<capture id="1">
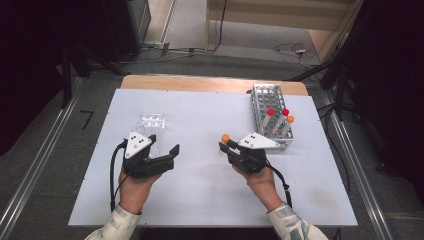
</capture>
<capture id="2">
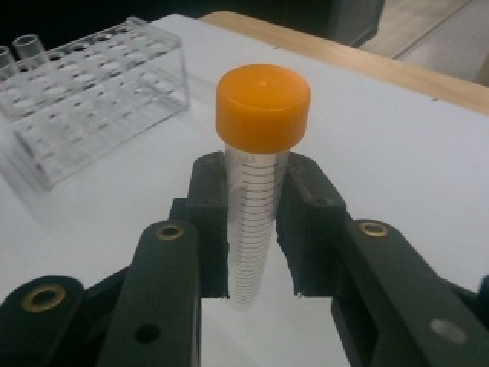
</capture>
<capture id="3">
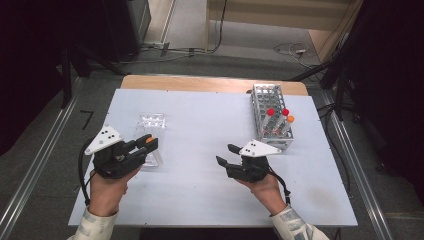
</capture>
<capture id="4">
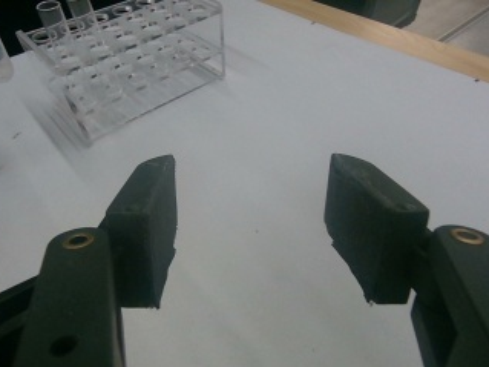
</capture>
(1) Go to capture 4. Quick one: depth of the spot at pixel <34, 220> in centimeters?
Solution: 22.7cm
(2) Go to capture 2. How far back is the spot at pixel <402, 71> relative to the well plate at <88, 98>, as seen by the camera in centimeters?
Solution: 17.5cm
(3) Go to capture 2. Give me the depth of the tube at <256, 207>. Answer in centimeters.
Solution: 8.5cm
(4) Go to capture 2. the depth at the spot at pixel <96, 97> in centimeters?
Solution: 26.0cm
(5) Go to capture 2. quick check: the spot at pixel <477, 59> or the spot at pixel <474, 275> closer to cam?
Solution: the spot at pixel <474, 275>
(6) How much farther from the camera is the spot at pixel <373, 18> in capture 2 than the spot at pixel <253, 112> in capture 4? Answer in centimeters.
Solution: 146.7cm
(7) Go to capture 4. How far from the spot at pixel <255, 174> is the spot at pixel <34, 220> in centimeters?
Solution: 16.2cm
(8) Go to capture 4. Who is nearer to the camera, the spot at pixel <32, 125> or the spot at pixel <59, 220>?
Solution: the spot at pixel <59, 220>
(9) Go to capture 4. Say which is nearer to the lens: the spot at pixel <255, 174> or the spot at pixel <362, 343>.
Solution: the spot at pixel <362, 343>
